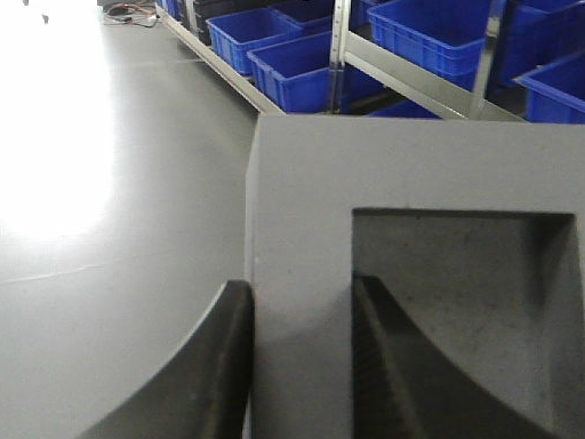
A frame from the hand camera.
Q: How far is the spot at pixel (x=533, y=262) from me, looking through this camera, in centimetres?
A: 13 centimetres.
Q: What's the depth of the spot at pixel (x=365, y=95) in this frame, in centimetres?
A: 209 centimetres.
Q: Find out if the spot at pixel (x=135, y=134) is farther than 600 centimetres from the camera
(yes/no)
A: No.
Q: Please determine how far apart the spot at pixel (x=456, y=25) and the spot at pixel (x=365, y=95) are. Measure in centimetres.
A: 41 centimetres.
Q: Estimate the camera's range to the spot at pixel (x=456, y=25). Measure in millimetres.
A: 1841 millimetres.
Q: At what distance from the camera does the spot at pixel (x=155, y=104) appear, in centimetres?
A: 268 centimetres.
